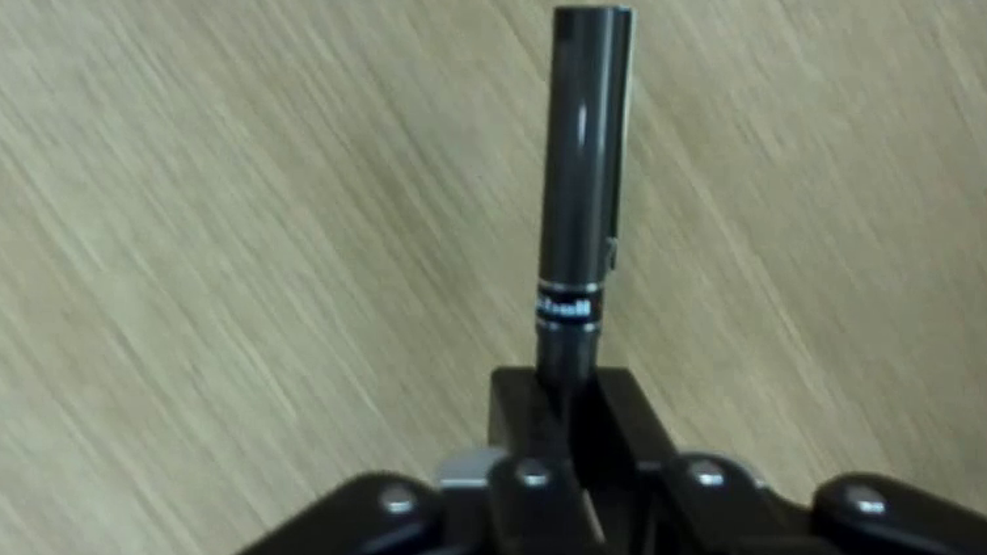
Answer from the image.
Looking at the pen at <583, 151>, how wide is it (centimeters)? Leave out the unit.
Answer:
1.2
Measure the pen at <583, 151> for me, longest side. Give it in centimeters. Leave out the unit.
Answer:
6.3
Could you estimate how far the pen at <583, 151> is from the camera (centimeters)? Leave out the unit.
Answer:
14.6
